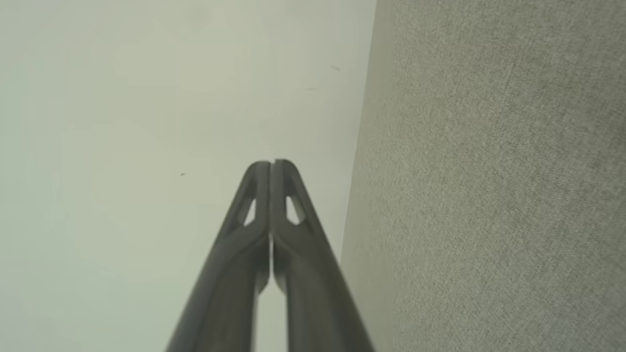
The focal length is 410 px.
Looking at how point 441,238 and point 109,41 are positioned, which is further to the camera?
point 109,41

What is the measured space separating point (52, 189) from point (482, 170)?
67.7cm

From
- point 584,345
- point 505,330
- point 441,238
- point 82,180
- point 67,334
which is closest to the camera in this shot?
point 584,345

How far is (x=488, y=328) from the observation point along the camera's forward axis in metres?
0.241

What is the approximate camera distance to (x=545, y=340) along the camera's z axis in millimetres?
197

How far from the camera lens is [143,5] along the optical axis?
0.502m

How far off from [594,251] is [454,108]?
4.65 inches

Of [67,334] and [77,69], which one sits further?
[67,334]

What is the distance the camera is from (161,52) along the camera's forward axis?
542 millimetres

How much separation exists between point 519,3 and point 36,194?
740 mm

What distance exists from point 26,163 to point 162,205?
22.5 centimetres

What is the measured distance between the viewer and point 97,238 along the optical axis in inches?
28.54

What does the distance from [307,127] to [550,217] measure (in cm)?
47.0

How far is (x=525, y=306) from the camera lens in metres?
0.210

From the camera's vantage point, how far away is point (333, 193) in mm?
718

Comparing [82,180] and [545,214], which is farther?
[82,180]

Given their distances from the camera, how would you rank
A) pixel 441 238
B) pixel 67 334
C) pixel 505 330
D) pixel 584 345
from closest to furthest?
pixel 584 345, pixel 505 330, pixel 441 238, pixel 67 334

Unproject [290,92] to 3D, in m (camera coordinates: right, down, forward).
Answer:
(-0.034, -0.124, 0.597)

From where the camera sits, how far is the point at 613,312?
161mm

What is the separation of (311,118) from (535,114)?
45.1cm

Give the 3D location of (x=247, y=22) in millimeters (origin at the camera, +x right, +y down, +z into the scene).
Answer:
(-89, -207, 530)

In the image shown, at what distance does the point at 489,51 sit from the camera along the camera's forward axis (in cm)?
22.2

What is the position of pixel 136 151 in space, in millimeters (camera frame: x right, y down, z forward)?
(-281, -39, 633)
